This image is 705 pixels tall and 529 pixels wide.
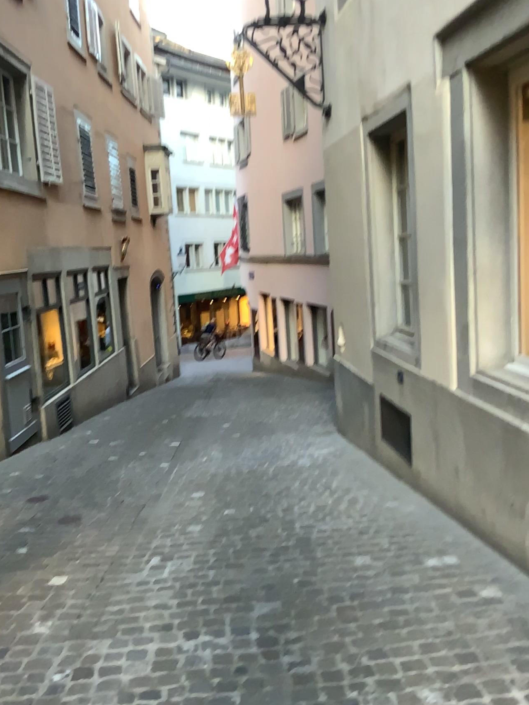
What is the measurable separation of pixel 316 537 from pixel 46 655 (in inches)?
68.3

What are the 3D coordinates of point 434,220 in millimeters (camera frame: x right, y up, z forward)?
(1030, 799, 3967)

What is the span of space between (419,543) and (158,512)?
1.97m

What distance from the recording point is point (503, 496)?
345 cm

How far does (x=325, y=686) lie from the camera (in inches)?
94.6

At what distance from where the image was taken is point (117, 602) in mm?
3307

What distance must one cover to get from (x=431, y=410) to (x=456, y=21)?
236 cm

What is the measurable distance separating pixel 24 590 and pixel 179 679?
1372mm

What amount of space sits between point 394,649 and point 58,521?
2.90 metres

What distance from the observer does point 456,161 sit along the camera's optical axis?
3655 millimetres

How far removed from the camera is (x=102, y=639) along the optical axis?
2926 mm

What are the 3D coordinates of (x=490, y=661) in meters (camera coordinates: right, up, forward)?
(0.84, -1.15, 2.50)

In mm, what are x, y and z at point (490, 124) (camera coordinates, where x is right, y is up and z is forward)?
(1244, 1256, 3587)

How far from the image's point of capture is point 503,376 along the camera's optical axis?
11.6ft

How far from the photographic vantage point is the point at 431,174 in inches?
157

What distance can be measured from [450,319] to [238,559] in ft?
6.05

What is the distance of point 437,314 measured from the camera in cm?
408

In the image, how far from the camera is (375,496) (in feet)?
15.5
